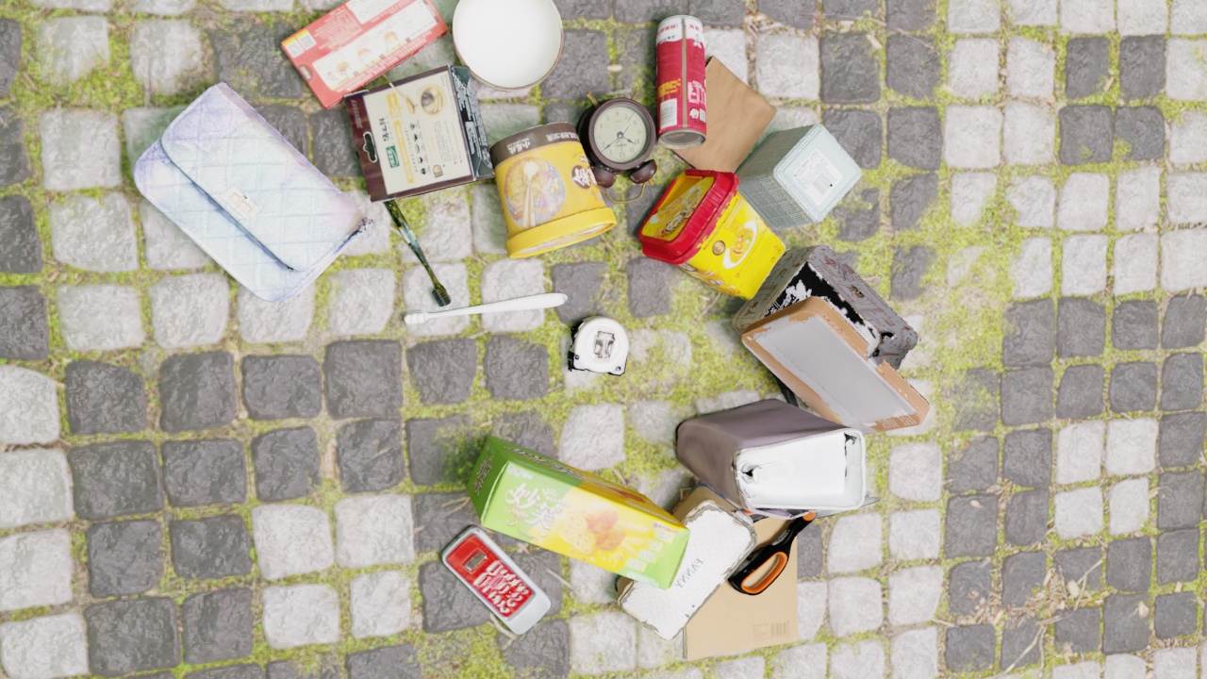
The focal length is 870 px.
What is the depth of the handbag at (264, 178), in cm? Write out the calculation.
Endpoints: (168, 124), (326, 269)
Actual size ≈ 21.1 cm
Size in pixels = √((326 − 168)² + (269 − 124)²) = 214 px
Distance = focal length × actual size ÷ size in pixels = 870 × 21.1 ÷ 214 = 85.8 cm
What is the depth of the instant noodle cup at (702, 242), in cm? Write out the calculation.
Endpoints: (661, 194), (773, 268)
Actual size ≈ 14.8 cm
Size in pixels = √((773 − 661)² + (268 − 194)²) = 134 px
Distance = focal length × actual size ÷ size in pixels = 870 × 14.8 ÷ 134 = 96.1 cm
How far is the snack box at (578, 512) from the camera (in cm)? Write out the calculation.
Endpoints: (471, 472), (684, 556)
Actual size ≈ 24.2 cm
Size in pixels = √((684 − 471)² + (556 − 472)²) = 229 px
Distance = focal length × actual size ÷ size in pixels = 870 × 24.2 ÷ 229 = 91.9 cm
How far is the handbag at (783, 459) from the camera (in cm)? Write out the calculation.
Endpoints: (676, 455), (865, 448)
Actual size ≈ 20.6 cm
Size in pixels = √((865 − 676)² + (455 − 448)²) = 189 px
Distance = focal length × actual size ÷ size in pixels = 870 × 20.6 ÷ 189 = 94.8 cm
